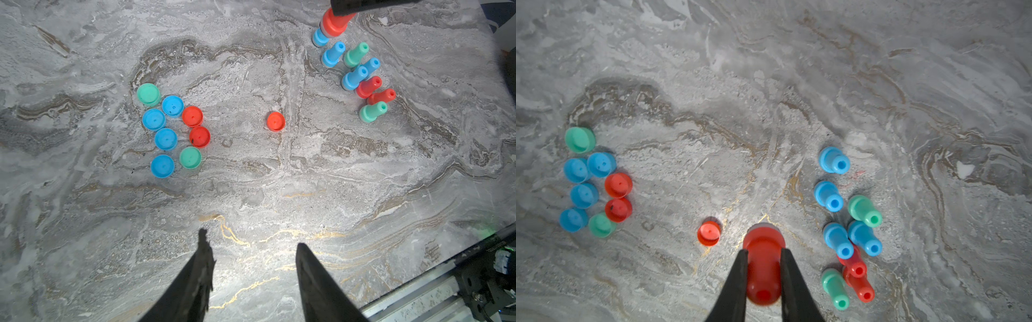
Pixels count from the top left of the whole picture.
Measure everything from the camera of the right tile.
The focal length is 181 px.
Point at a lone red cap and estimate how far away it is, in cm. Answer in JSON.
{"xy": [708, 234], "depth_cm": 21.4}
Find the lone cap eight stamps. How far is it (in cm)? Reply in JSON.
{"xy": [839, 239], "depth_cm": 18.9}
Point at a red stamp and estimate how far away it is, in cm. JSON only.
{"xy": [764, 275], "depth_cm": 7.9}
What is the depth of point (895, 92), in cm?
19.8
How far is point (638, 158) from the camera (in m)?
0.203
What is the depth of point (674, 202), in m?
0.211
